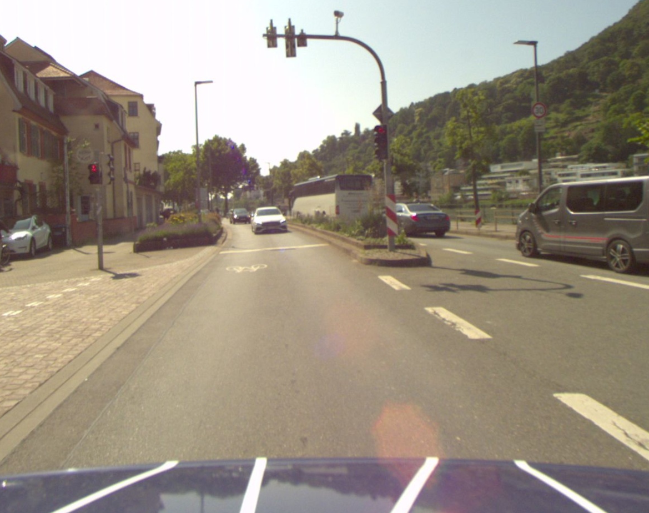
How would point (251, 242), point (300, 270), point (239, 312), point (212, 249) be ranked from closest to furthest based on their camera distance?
point (239, 312) → point (300, 270) → point (212, 249) → point (251, 242)

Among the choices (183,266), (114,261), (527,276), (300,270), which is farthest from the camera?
(114,261)

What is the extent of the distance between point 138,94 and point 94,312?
51.8m

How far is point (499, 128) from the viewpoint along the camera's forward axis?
2671 centimetres

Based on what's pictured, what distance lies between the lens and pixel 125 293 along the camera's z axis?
972 centimetres

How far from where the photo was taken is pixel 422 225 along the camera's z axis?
69.6 feet

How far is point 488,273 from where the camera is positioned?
11529 mm

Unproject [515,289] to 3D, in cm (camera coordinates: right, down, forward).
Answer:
(330, 54, 966)

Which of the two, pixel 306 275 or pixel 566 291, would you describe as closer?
pixel 566 291

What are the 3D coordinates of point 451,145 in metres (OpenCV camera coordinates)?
(6.43, -5.90, 27.31)

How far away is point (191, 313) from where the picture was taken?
7.81 meters

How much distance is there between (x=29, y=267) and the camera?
1577 cm

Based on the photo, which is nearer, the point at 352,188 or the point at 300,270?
the point at 300,270

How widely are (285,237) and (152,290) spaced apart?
14978 millimetres

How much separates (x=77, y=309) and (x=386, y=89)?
27.6ft

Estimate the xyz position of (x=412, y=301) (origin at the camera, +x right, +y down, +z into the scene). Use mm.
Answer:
(1298, 669, 8285)

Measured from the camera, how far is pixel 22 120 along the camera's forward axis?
2311cm

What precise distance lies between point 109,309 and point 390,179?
32.2 metres

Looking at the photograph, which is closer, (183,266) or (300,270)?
(300,270)

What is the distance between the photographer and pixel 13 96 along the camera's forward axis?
2231 centimetres

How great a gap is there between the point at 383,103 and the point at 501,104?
16077 mm

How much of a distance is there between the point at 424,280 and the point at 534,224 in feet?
15.2

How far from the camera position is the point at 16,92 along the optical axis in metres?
22.9
